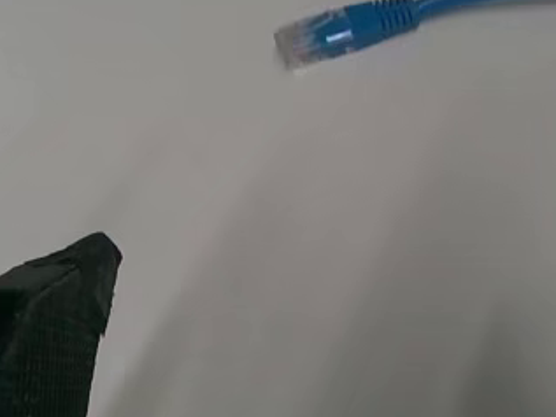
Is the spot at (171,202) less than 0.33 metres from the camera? Yep.
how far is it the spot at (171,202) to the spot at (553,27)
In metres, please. 0.114 metres.
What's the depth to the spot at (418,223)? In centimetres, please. 16.9 centimetres.
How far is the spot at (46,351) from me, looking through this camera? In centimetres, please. 7.8 centimetres.
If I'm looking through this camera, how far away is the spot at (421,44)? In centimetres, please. 19.2 centimetres.
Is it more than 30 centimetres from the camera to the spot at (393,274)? Nope.
